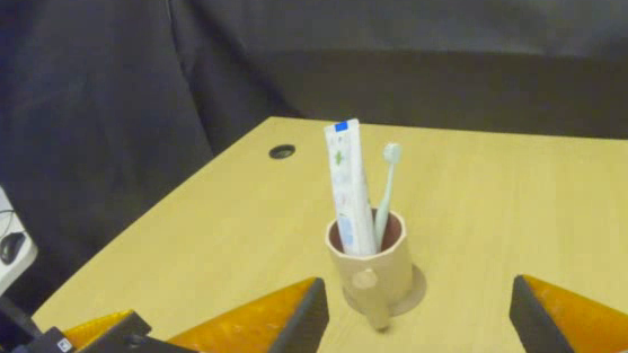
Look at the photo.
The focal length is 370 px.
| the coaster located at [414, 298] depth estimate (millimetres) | 373 |
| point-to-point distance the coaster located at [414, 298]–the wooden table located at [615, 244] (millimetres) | 263 |
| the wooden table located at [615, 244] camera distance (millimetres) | 324 |
